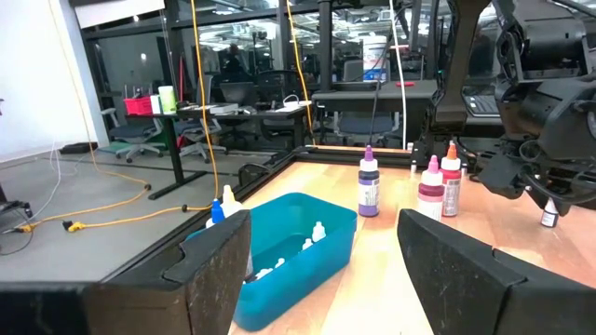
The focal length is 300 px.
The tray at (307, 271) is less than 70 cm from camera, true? Yes
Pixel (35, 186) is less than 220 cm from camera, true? No
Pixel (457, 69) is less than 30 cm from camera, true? No
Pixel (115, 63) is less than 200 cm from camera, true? No
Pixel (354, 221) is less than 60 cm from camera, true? Yes
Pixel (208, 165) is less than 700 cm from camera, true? Yes
